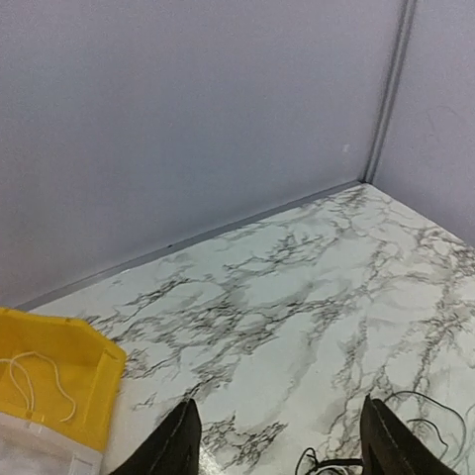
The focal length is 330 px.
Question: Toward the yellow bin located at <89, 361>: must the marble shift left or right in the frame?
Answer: left

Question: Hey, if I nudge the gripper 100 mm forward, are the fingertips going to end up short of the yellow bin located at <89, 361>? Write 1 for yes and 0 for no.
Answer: 1

